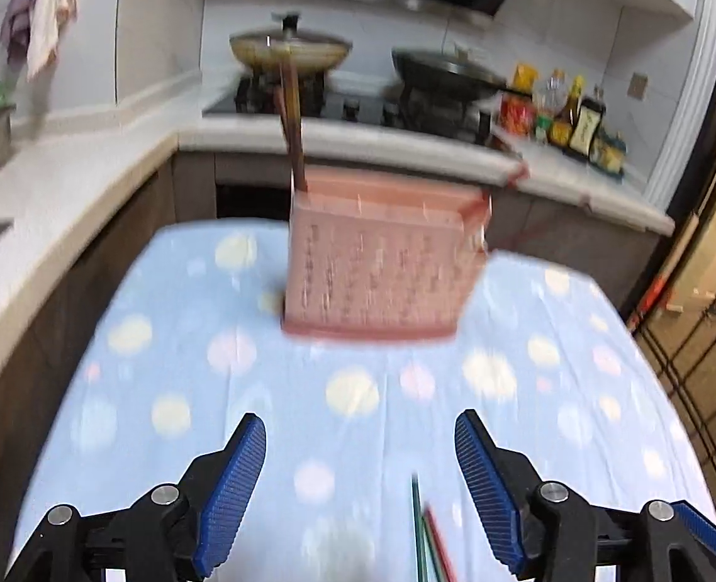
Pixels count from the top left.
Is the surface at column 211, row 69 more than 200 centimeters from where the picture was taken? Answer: no
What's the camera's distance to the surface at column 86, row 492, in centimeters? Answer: The camera is 20.4 centimeters from the surface at column 86, row 492.
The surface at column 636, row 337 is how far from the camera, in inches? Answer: Somewhere near 41.1 inches.
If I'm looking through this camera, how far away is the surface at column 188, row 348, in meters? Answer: Roughly 0.331 meters.
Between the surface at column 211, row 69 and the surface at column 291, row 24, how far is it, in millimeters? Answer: 444 millimeters
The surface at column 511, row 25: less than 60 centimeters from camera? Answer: no
